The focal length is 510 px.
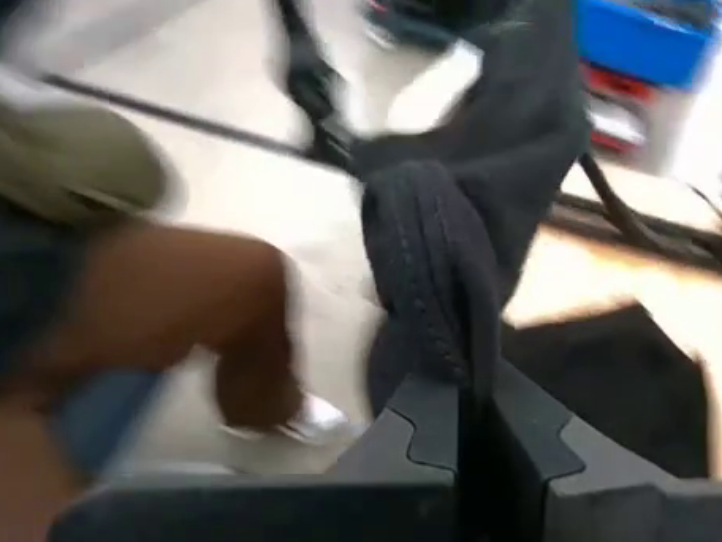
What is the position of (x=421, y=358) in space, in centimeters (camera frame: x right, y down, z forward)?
(1.1, 1.6, 9.1)

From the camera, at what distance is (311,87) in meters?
0.710

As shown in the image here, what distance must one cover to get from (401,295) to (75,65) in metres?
2.968

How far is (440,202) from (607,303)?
24.05 inches

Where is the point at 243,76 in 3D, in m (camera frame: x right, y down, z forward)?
(-0.551, -0.918, 2.506)

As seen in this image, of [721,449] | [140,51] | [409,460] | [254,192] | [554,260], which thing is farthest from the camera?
[140,51]

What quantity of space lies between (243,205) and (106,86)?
1.094m

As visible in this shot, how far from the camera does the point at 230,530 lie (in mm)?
36

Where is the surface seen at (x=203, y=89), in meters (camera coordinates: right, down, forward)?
(-0.709, -0.825, 2.426)

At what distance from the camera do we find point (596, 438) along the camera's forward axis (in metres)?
0.064

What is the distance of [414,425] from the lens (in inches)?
2.70

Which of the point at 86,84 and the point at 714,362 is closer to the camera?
the point at 714,362

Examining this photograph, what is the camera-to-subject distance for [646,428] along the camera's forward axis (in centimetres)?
48.6

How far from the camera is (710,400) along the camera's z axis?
0.510 meters

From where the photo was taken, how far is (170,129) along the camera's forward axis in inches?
85.98

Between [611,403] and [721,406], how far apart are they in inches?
5.86

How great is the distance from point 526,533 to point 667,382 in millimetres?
558

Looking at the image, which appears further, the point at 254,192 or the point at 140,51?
the point at 140,51

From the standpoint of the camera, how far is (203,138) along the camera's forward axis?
84.35 inches

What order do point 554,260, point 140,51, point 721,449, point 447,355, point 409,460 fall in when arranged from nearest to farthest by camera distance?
point 409,460
point 447,355
point 721,449
point 554,260
point 140,51

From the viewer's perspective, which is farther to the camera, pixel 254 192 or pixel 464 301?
pixel 254 192

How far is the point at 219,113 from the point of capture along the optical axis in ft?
7.538

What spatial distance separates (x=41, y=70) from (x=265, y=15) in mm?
1144
